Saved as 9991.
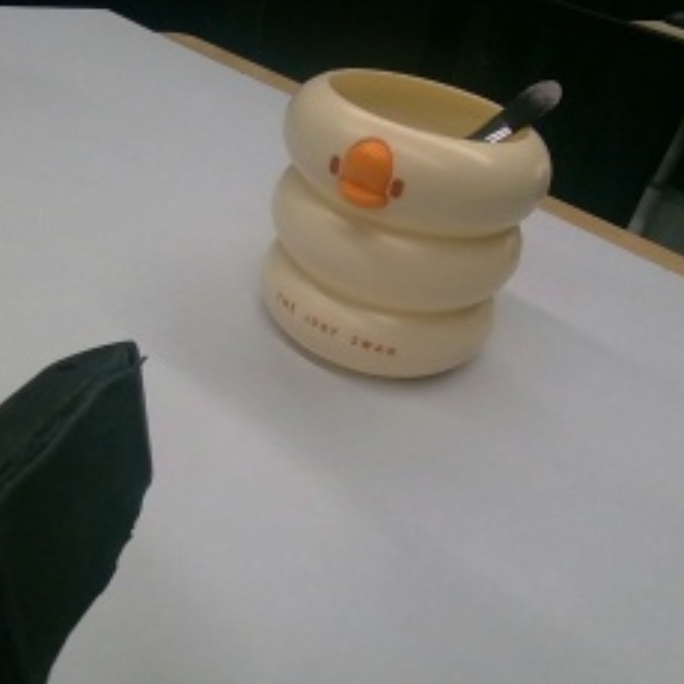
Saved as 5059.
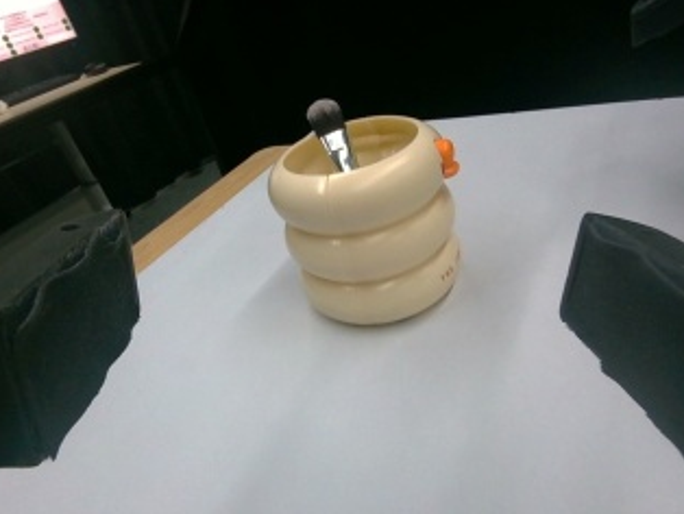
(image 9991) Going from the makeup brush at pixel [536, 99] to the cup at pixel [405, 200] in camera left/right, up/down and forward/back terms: 51 mm to the left, 45 mm down and 33 mm back.
